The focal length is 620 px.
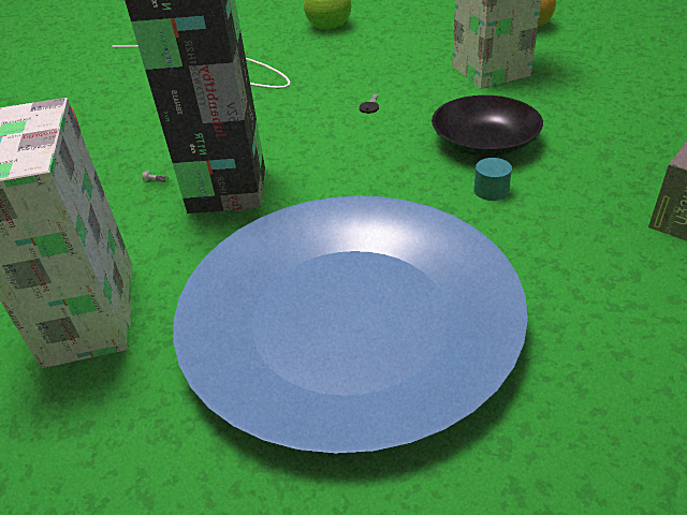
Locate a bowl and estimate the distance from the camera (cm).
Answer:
(486, 124), 67.6 cm

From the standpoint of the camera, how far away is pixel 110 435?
414 mm

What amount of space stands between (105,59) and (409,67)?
17.27 inches

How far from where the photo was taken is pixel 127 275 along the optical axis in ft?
1.685

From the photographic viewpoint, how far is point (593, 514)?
352mm

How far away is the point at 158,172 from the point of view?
656 mm

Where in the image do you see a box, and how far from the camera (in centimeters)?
(59, 239), 39.5 centimeters

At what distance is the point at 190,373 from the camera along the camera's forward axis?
1.377 feet

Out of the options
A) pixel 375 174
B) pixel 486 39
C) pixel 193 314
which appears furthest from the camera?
pixel 486 39

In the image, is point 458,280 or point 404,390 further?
point 458,280

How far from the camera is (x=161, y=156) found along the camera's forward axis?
2.233ft

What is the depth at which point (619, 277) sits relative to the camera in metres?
0.492

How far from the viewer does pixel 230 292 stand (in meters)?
0.493

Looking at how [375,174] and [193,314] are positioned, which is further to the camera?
[375,174]

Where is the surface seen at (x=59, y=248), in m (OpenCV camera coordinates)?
(-0.182, -0.006, 0.399)

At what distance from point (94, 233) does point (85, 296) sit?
0.149 ft

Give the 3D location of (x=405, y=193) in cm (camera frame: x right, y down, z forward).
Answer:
(5.9, -6.1, 59.7)

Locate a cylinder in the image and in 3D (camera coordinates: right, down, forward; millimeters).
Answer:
(493, 178), at (136, -71, 563)

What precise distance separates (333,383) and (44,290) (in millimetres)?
204

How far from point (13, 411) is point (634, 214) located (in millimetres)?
523

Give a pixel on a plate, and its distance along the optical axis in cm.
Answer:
[350, 324], 46.8 cm
